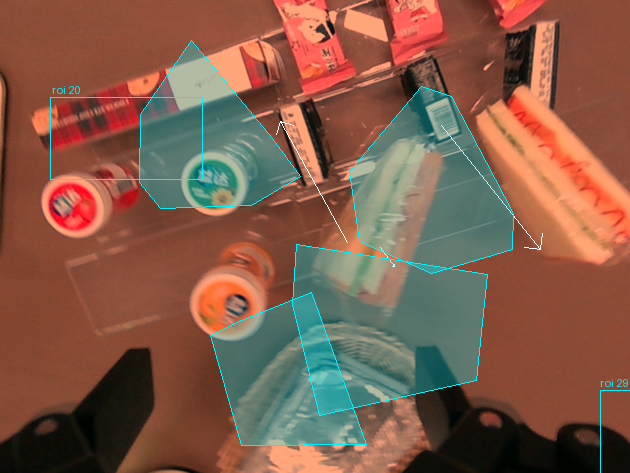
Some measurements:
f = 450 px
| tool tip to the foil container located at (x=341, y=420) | 44.5 cm. |
